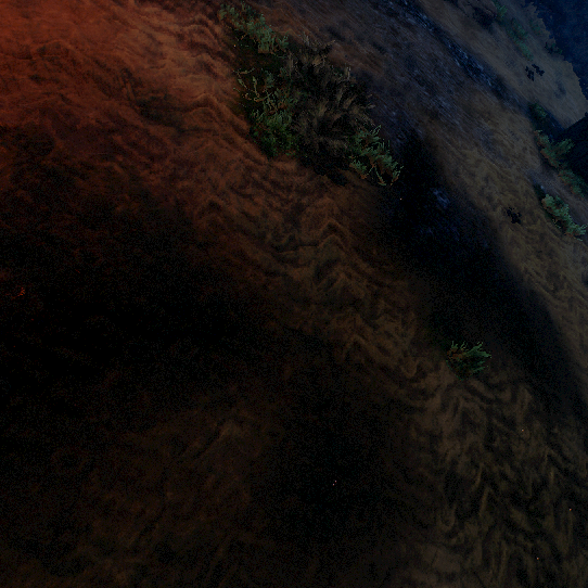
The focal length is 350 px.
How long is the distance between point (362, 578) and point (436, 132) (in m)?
6.67

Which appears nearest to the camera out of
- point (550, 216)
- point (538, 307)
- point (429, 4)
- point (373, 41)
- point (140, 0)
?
point (140, 0)

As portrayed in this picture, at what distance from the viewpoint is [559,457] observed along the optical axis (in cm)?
458

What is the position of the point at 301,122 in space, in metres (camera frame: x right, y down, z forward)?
(0.07, -2.10, 4.25)

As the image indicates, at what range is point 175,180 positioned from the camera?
3.23m

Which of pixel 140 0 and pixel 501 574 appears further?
pixel 140 0

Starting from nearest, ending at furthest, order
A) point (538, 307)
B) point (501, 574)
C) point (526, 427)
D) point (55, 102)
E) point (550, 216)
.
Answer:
point (55, 102) < point (501, 574) < point (526, 427) < point (538, 307) < point (550, 216)

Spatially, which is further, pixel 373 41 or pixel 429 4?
pixel 429 4

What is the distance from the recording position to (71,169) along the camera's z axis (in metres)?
2.75

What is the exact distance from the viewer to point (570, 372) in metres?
5.63

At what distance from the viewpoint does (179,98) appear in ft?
12.0

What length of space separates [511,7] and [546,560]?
68.4ft

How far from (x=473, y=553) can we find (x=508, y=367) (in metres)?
2.38

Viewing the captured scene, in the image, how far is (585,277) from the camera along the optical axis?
24.7ft

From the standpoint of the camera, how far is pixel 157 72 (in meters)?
3.63

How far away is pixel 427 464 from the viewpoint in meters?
3.43

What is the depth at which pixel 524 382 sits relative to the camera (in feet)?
16.0

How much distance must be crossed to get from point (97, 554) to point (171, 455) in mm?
638

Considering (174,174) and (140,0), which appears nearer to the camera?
(174,174)

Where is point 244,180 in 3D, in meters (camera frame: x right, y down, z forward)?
(-0.54, -1.21, 3.70)

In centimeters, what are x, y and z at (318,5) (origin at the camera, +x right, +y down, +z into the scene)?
(42, -512, 619)

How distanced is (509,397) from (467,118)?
239 inches

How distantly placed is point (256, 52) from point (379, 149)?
6.91ft
